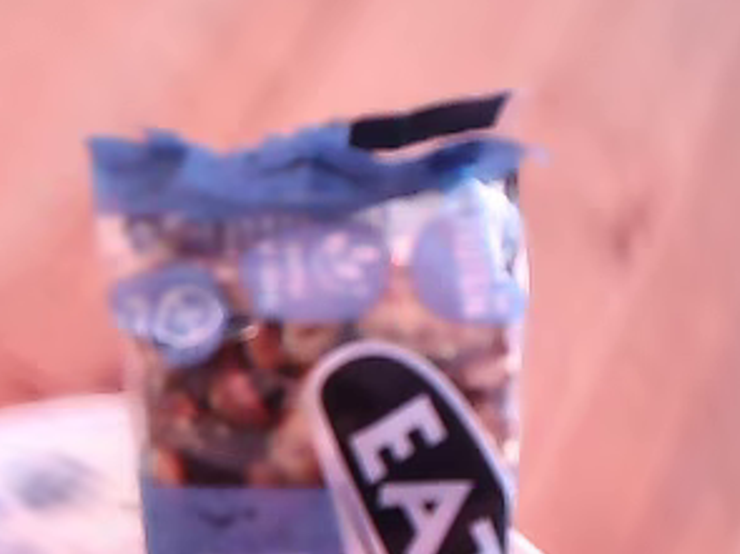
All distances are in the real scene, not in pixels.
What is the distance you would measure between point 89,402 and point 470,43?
14.0 cm

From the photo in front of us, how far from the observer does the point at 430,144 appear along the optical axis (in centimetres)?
10.3

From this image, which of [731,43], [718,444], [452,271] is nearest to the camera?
[452,271]

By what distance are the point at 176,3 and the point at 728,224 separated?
151 millimetres

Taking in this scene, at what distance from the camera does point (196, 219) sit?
0.106 meters

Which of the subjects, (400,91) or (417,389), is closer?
(417,389)

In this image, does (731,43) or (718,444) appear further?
(731,43)

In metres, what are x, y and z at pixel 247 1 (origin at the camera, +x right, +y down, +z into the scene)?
(-0.032, -0.071, 0.302)

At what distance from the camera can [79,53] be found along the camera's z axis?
28.5cm

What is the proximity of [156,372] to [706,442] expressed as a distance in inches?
7.35

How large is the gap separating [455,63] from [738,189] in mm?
79

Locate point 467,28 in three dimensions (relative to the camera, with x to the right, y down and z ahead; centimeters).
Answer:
(2.6, -6.5, 31.1)

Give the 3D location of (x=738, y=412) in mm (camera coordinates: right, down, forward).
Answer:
(85, 32, 269)

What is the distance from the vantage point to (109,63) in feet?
0.936

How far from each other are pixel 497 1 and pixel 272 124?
0.076m

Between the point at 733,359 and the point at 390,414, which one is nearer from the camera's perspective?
the point at 390,414

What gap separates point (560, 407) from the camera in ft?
0.857

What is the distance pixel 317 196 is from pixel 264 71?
194 mm

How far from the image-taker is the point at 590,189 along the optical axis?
0.292 m

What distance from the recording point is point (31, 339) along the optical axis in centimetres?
24.6

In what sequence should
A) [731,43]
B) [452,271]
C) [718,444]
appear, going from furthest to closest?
[731,43]
[718,444]
[452,271]

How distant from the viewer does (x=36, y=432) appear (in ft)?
0.656

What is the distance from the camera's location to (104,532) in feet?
0.690
